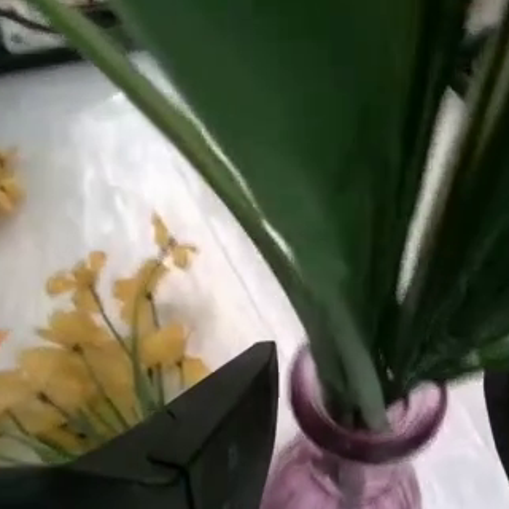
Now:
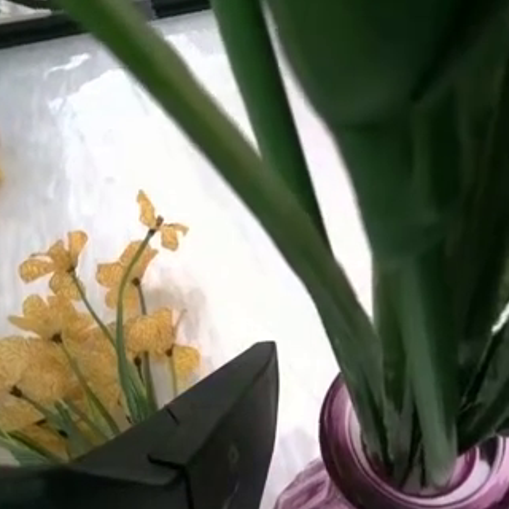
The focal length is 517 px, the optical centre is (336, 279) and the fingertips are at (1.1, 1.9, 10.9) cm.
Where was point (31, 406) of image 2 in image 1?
[55, 410]
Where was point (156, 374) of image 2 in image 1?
[167, 384]
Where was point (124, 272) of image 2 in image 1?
[138, 288]
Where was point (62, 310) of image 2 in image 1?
[84, 324]
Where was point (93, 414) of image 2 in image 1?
[109, 418]
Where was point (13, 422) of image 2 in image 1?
[39, 424]
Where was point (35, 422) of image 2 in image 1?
[58, 425]
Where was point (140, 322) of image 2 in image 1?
[154, 335]
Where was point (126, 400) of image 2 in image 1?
[140, 406]
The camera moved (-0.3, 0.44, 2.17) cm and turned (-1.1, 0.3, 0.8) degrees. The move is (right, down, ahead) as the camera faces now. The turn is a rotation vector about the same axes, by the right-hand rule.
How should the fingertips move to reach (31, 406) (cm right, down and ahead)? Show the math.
Match in image 1: (55, 410)
Lens distortion: small
Without the rotation = (55, 410) rotated by (1.1, -0.3, -0.8) degrees = (55, 404)
Shift in x = 55 - 31 = 24 px
Pixels from centre = 55 - 336 = -281 px
Depth = (focal length * move right - pixels from centre * move ahead) / shift = (517 * (-0.3) - (-281) * 2.17) / 24 = (-155.1 - (-609.77)) / 24 = 454.67 / 24 = 18.9 cm
Right of the camera: about -11.3 cm
Down from the camera: about 4.7 cm
Offset = (right, down, depth) - fingertips = (-11.3, 4.7, 18.9) - (1.1, 1.9, 10.9) = (-12.4, 2.8, 8.0) cm
Would the fingertips close on that exact spot? no
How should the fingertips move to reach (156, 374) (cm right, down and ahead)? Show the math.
Match in image 1: (167, 384)
Lens distortion: small
Without the rotation = (167, 384) rotated by (1.1, -0.3, -0.8) degrees = (166, 376)
Shift in x = 166 - 156 = 10 px
Pixels from centre = 166 - 336 = -170 px
Depth = (focal length * move right - pixels from centre * move ahead) / shift = (517 * (-0.3) - (-170) * 2.17) / 10 = (-155.1 - (-368.9)) / 10 = 213.8 / 10 = 21.4 cm
Right of the camera = (x - centre x) * depth / focal length = (156 - 336) * 21.4 / 517 = -7.5 cm
Down from the camera = (y - centre y) * depth / focal length = (374 - 279) * 21.4 / 517 = 3.9 cm
Offset = (right, down, depth) - fingertips = (-7.5, 3.9, 21.4) - (1.1, 1.9, 10.9) = (-8.6, 2.0, 10.5) cm
Would the fingertips close on that exact spot? no
